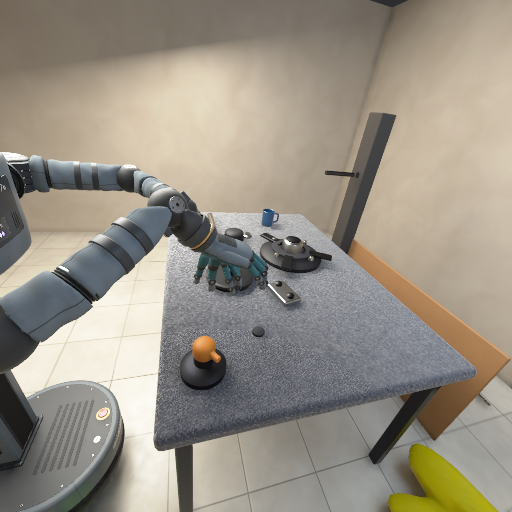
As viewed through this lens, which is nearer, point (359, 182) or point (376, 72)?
point (359, 182)

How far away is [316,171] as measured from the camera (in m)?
3.00

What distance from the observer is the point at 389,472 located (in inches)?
43.43

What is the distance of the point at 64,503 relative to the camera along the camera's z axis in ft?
2.52

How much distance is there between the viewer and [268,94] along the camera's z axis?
2.46 metres

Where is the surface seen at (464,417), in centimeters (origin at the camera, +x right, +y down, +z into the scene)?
(114.9, 89.0, 136.9)

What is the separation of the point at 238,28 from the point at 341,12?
3.226 feet

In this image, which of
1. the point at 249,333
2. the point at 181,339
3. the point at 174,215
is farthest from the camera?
the point at 249,333

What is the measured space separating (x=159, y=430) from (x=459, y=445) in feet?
5.00

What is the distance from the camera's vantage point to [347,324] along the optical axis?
2.876 ft

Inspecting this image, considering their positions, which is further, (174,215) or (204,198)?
(204,198)

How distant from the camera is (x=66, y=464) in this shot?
32.41 inches

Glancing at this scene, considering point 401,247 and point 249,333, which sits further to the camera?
point 401,247

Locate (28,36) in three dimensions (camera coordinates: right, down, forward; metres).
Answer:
(-1.704, -1.644, 1.861)

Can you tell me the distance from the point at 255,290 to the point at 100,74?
7.741 ft

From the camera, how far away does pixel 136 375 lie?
134.9 cm

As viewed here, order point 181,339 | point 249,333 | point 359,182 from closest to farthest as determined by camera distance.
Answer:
point 181,339 → point 249,333 → point 359,182

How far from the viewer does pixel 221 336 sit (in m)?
0.76

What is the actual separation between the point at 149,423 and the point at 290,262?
993 mm

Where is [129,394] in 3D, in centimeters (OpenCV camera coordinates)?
(-64.0, 70.1, 125.8)

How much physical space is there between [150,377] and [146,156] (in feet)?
6.71

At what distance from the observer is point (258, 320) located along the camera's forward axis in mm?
840

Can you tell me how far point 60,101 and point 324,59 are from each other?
242.3cm
